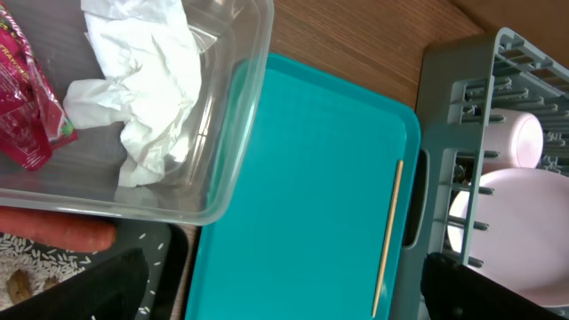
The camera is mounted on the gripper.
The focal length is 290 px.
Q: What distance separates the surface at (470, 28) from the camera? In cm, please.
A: I'd say 51.1 cm.
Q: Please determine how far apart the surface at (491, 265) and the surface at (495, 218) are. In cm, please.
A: Best guess: 6.8 cm.
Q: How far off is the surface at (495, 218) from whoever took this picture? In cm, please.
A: 42.1 cm, roughly.
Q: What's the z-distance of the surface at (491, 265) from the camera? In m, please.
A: The surface at (491, 265) sits about 0.414 m away.
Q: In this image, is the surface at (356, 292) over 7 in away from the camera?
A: Yep
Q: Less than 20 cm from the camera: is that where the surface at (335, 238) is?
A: Nope
